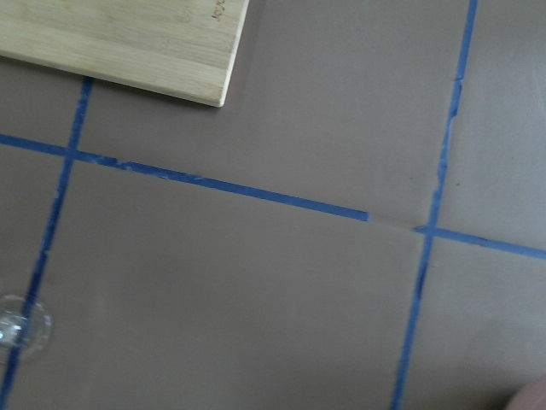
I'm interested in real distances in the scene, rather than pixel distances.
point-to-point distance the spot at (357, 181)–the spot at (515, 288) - 22 centimeters
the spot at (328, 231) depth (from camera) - 43 centimeters
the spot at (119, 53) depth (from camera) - 40 centimeters
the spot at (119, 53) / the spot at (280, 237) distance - 25 centimeters
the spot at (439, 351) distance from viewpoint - 43 centimeters
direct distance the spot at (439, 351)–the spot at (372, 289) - 10 centimeters
